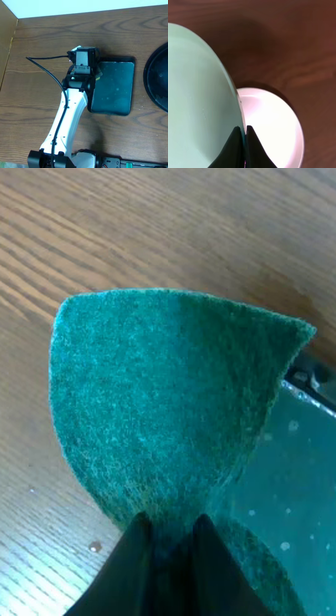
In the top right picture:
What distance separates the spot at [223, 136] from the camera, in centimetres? 11.4 centimetres
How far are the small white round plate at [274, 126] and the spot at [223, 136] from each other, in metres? 0.188 metres
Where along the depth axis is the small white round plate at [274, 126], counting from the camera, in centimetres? 28.6 centimetres
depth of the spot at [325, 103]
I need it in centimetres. 30.0 centimetres
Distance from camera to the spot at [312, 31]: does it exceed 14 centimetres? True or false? true
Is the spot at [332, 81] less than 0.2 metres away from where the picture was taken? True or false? false
